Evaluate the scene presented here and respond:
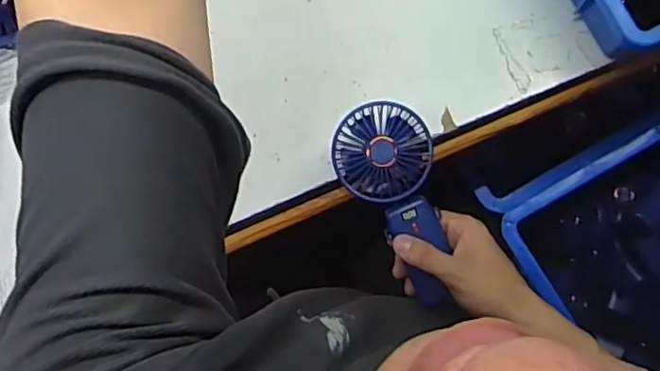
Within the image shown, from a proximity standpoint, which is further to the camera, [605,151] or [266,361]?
[605,151]

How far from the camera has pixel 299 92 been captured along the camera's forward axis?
0.603 meters

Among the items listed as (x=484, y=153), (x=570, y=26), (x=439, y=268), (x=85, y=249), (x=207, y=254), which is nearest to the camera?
(x=85, y=249)

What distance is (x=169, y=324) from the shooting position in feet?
0.752

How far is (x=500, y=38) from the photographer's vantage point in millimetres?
597

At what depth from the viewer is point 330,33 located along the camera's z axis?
2.011 ft

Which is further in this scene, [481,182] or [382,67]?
[481,182]

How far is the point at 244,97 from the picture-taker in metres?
0.598

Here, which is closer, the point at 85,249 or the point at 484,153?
the point at 85,249

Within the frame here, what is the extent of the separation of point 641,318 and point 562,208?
0.702ft

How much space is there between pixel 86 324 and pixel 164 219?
4.7 centimetres

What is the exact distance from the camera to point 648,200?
86.3 cm

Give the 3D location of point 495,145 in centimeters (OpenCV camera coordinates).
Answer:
(21.3, -5.2, 76.9)

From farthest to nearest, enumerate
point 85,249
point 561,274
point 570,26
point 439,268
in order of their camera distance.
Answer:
point 561,274, point 570,26, point 439,268, point 85,249

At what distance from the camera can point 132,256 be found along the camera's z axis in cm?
22.2

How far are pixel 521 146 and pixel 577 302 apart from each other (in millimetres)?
313

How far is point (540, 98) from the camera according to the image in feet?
1.932

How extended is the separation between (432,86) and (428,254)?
183 millimetres

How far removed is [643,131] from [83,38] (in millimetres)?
750

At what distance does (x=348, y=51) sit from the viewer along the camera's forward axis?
60.9cm

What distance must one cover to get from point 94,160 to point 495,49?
46.6 cm

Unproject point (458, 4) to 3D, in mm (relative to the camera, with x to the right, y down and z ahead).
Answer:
(130, -184, 608)

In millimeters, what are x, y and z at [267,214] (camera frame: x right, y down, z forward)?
(-62, 28, 591)
